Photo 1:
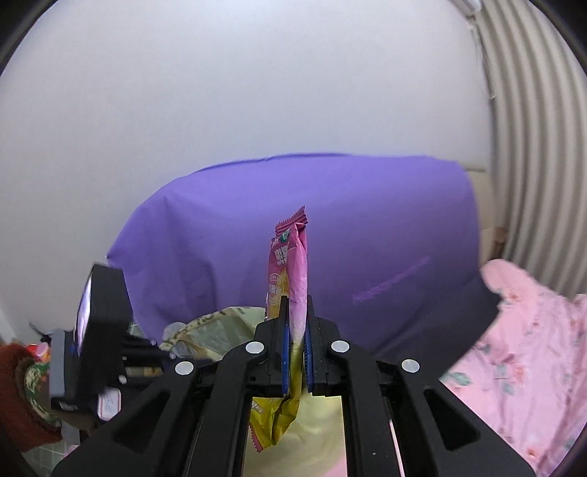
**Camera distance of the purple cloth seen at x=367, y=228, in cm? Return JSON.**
{"value_cm": 42.7}

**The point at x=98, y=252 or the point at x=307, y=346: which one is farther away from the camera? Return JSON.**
{"value": "point at x=98, y=252"}

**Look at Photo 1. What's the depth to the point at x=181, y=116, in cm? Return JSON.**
{"value_cm": 33.0}

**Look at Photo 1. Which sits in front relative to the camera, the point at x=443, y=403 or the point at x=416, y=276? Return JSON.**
{"value": "point at x=443, y=403"}

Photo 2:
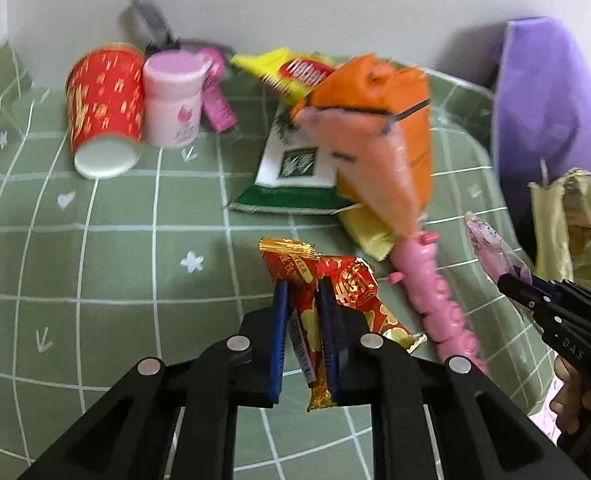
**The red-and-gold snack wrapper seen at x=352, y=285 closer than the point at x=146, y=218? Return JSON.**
{"value": true}

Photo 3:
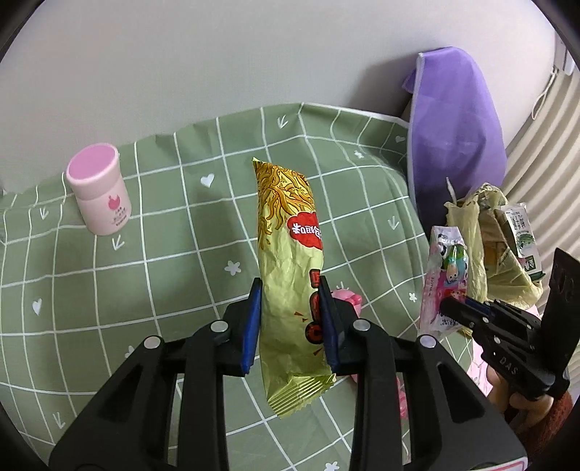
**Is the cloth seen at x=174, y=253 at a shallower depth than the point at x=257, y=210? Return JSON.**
{"value": true}

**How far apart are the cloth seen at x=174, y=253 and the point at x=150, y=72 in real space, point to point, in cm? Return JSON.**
{"value_cm": 17.0}

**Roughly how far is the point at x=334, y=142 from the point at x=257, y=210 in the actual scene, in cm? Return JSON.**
{"value_cm": 12.7}

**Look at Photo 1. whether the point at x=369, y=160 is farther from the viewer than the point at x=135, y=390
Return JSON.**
{"value": true}

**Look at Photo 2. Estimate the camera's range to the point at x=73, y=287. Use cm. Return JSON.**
{"value_cm": 14.2}

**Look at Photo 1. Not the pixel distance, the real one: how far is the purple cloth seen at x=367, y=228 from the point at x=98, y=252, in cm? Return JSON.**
{"value_cm": 54.0}

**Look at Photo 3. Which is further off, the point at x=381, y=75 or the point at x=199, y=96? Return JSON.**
{"value": "point at x=381, y=75"}

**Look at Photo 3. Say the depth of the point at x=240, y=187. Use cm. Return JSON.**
{"value_cm": 23.6}

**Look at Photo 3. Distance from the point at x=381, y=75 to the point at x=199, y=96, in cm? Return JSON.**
{"value_cm": 24.0}

